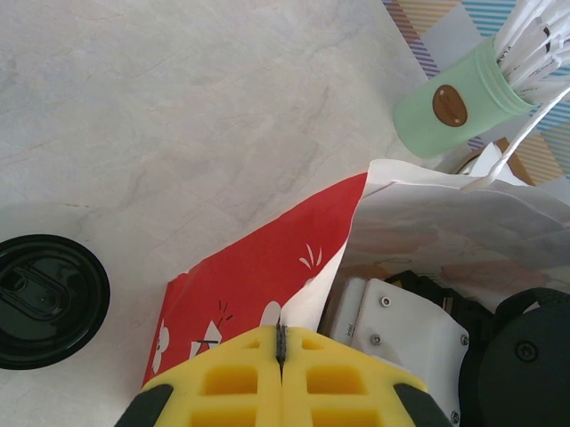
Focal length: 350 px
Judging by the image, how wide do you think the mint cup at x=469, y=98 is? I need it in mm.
Approximately 97 millimetres

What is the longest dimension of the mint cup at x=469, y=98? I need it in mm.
Approximately 152 millimetres

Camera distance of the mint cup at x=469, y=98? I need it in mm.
Approximately 434 millimetres

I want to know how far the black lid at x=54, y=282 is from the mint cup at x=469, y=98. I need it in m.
Approximately 0.483 metres

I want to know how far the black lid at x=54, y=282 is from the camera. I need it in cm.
Approximately 25.7 centimetres

